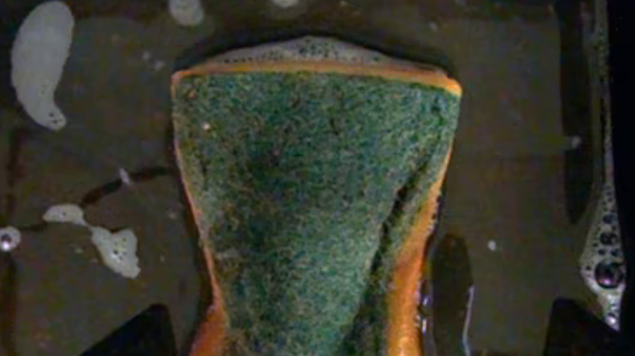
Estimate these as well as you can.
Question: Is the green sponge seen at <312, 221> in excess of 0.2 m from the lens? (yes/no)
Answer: No

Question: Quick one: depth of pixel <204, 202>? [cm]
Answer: Around 10.4 cm

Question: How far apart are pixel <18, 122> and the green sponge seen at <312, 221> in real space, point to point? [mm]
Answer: Around 70 mm

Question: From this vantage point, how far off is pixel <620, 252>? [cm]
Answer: Around 12.3 cm

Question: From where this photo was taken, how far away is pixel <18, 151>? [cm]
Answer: Around 12.6 cm

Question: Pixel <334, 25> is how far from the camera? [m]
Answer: Around 0.124 m

